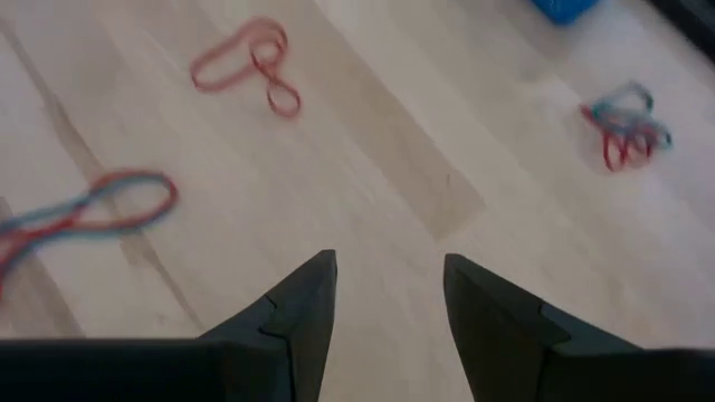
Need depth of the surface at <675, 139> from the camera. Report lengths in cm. 30.4 cm
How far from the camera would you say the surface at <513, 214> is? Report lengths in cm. 25.0 cm
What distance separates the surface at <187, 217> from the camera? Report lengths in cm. 20.9 cm
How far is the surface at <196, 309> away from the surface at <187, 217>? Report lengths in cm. 5.3 cm
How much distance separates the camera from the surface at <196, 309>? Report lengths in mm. 194 mm
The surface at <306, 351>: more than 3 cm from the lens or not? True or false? True
